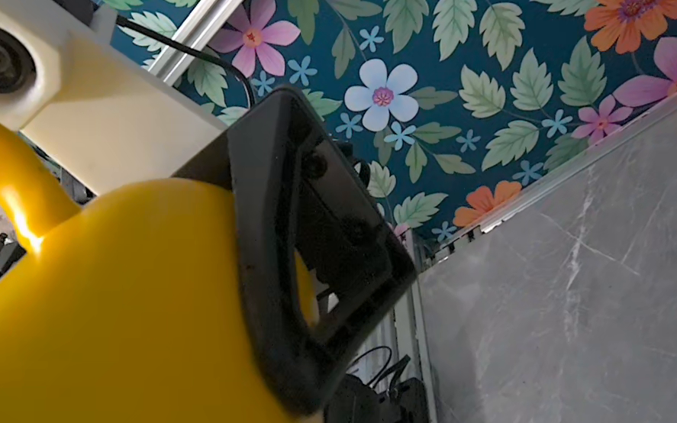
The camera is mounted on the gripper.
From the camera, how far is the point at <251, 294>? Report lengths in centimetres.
9.8 centimetres.
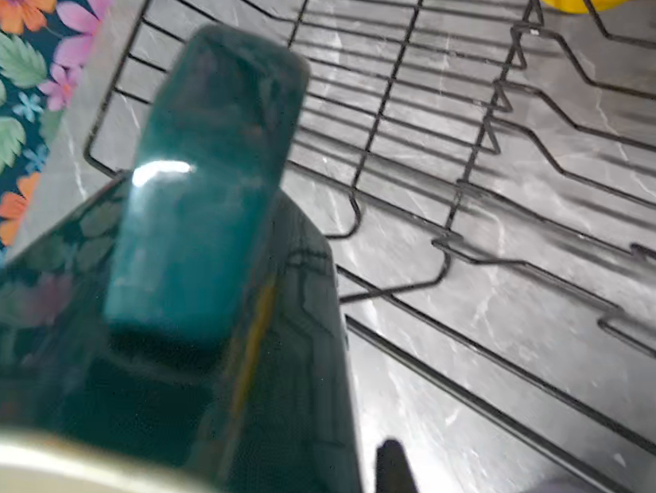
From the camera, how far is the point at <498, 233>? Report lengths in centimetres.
32.6 centimetres.
